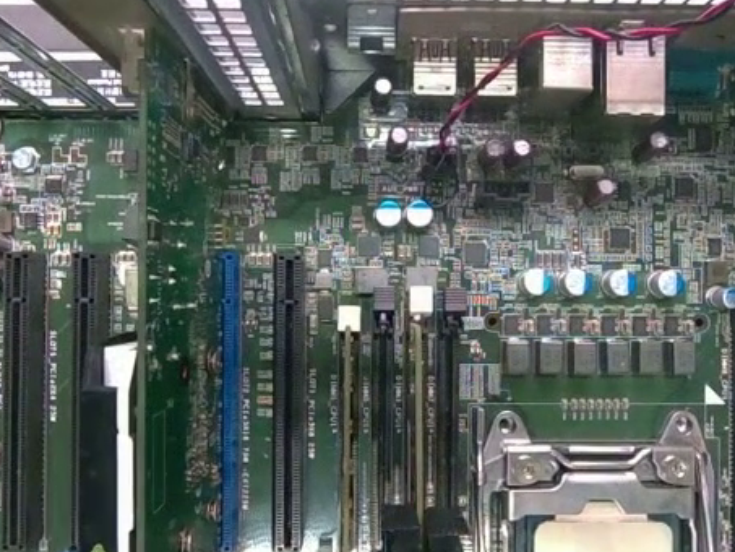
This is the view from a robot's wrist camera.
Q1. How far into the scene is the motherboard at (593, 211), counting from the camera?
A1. roughly 20.3 centimeters

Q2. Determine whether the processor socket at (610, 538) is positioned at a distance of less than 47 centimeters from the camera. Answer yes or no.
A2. yes

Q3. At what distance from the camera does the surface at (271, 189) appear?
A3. roughly 20.3 centimeters

